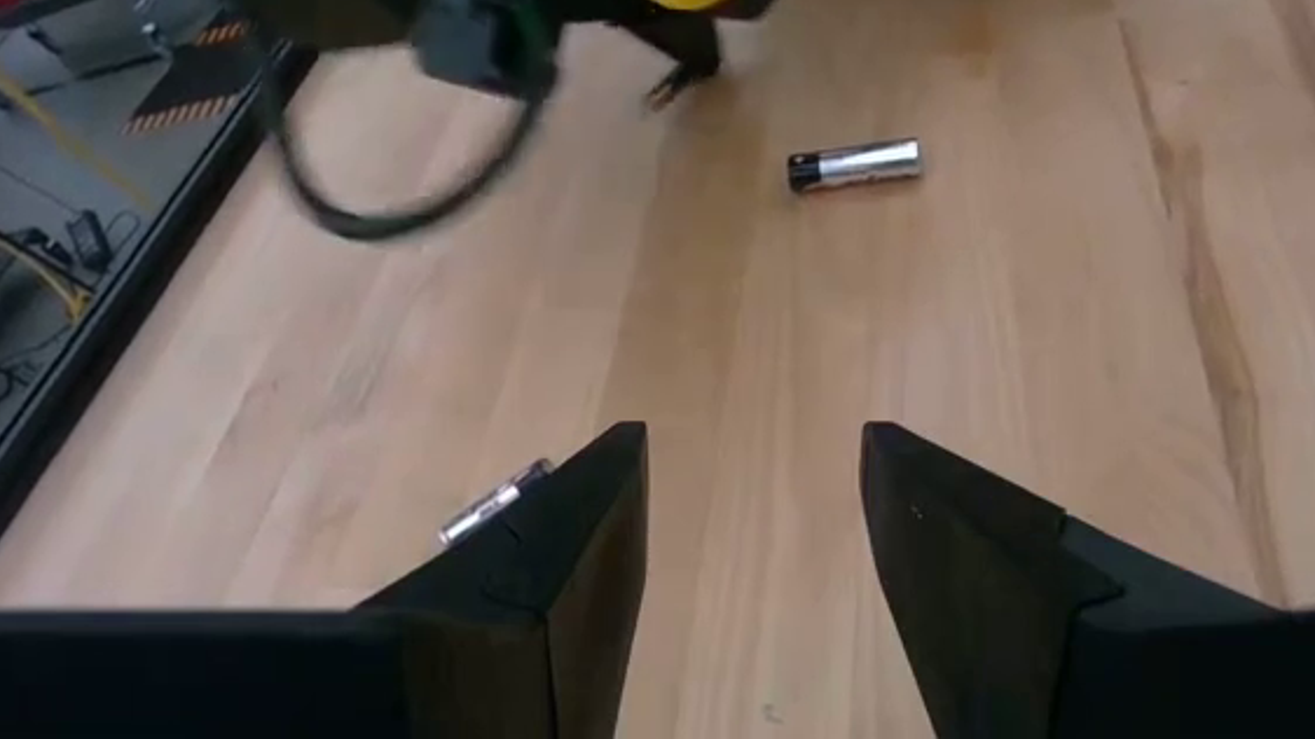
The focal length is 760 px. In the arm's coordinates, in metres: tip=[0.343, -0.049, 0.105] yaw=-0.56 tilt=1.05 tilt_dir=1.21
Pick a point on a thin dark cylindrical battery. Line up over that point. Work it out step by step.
Thin dark cylindrical battery: pixel (883, 162)
Going straight down, the gripper lands at: (881, 660)
Error right in the picture ≈ 0.027 m
Error up in the picture ≈ 0.168 m
Picture right, in the arm's axes = (cos(yaw), sin(yaw)) = (cos(-0.56), sin(-0.56)) = (0.847, -0.531)
Picture up, in the arm's axes = (-sin(yaw), cos(yaw)) = (0.531, 0.847)
Move = error right · picture right + error up · picture up = 0.027 · (0.847, -0.531) + 0.168 · (0.531, 0.847) = (0.112, 0.128) m
Target = tip + move = (0.343, -0.049) + (0.112, 0.128) = (0.455, 0.079) m
Length of the move = √(0.112² + 0.128²) = 0.170 m
Lined up already (within 0.02 m)? 0.170 ≥ 0.02, so no
